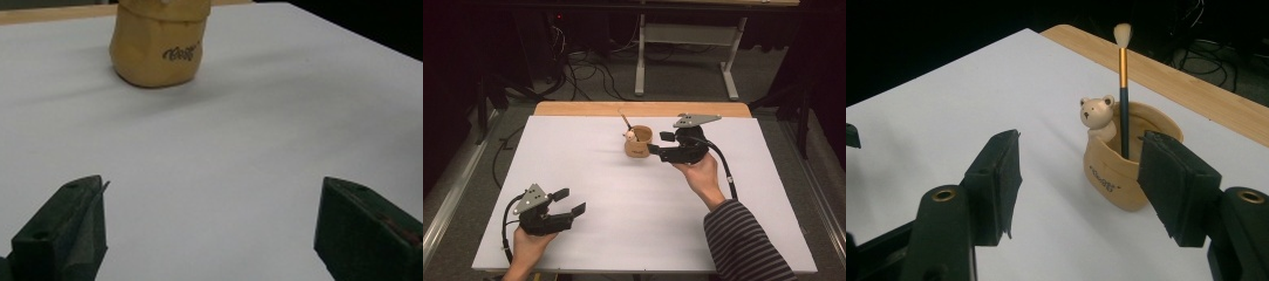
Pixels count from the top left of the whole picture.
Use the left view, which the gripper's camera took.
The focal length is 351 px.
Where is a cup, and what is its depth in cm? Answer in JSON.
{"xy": [158, 42], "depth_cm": 28.6}
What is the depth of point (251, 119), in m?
0.31
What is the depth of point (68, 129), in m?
0.25
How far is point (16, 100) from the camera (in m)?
0.27
